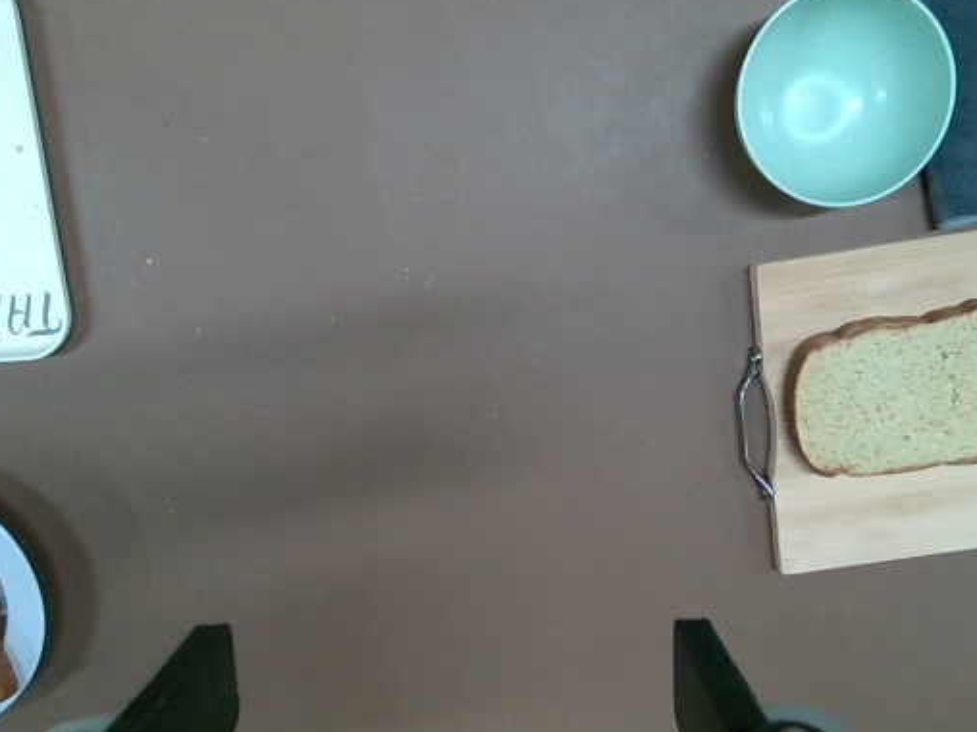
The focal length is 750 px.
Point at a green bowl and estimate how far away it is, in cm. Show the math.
Position in the image: (844, 89)
Edge pixels: (737, 93), (954, 93)
Apparent size = 954 − 737 = 217 px
Real size ≈ 12.9 cm
Depth = focal length × real size ÷ apparent size = 750 × 12.9 ÷ 217 = 44.6 cm
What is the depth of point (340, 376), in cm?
54.0
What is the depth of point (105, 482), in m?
0.56
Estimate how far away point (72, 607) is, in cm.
58.1
